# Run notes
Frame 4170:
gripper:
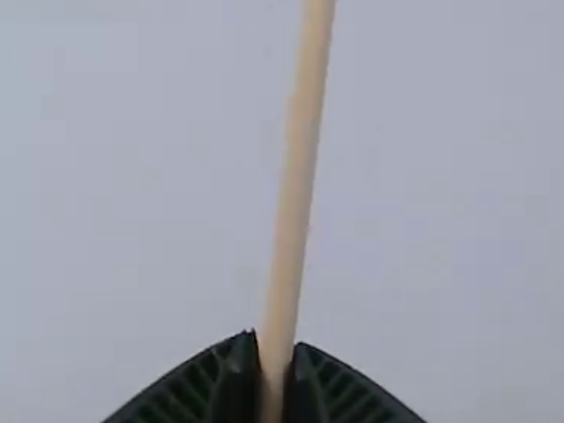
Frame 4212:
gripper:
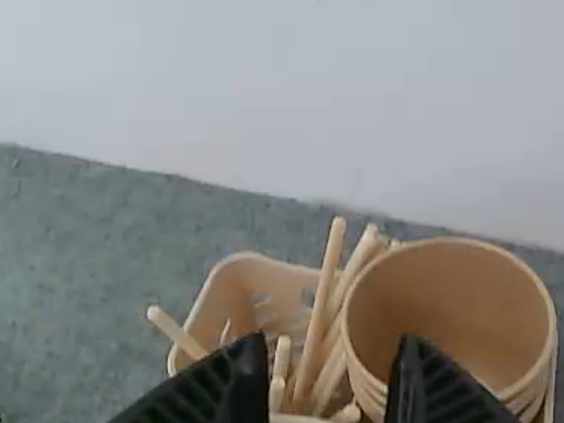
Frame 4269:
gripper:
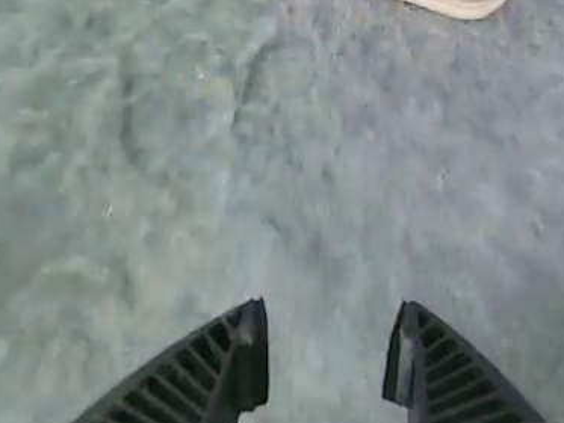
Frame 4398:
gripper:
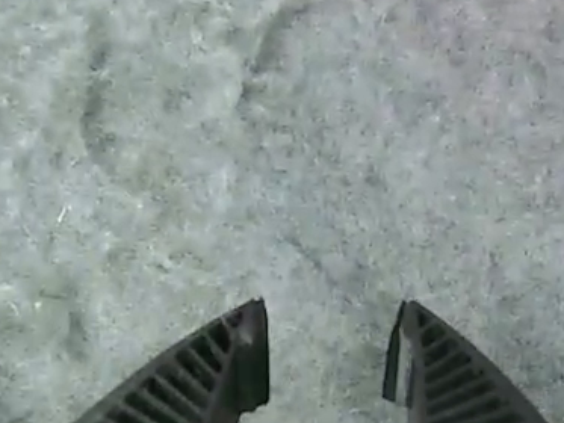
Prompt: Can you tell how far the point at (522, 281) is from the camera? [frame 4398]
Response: 0.169 m.

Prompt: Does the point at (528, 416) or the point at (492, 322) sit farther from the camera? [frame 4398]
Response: The point at (492, 322).

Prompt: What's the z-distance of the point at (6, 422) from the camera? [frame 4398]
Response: 0.165 m.

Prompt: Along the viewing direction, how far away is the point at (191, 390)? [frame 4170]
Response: 0.106 m.

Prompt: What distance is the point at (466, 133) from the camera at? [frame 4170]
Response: 0.273 m.

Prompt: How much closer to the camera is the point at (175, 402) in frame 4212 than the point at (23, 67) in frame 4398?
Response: 0.098 m.

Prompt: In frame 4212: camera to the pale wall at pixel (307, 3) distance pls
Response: 0.441 m.

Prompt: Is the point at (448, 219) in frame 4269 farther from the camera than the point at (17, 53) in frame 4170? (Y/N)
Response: N.

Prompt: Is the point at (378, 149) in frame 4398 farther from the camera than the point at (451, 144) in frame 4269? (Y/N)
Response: N.

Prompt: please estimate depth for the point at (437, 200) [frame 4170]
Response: 0.286 m.

